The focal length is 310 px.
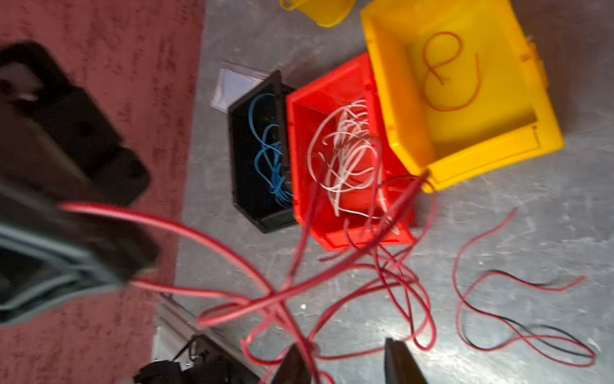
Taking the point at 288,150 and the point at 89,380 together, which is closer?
the point at 288,150

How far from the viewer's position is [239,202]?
44.5cm

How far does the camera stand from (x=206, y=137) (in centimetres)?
68.3

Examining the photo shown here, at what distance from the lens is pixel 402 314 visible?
13.00 inches

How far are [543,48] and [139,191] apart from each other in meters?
0.332

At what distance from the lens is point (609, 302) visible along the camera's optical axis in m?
0.214

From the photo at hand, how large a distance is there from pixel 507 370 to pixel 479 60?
0.277 metres

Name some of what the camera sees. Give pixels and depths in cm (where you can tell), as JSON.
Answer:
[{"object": "thin red-and-black strand", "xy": [523, 334]}, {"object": "blue cables", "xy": [265, 149]}, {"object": "whitish-grey cables", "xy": [348, 155]}, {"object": "yellow open bin", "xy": [494, 144], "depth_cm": 24.1}]

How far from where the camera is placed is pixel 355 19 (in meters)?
0.411

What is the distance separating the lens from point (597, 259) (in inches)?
8.67

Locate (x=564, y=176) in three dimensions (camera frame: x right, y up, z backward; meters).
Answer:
(0.220, 0.012, -0.238)

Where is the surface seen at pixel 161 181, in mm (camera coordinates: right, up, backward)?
(-338, 24, -778)

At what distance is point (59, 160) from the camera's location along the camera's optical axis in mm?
86

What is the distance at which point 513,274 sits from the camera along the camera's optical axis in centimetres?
26.2

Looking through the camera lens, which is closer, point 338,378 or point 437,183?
point 437,183

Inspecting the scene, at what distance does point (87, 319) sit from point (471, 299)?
75.4cm

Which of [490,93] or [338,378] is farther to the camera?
[338,378]

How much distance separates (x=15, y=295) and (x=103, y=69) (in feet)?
2.324
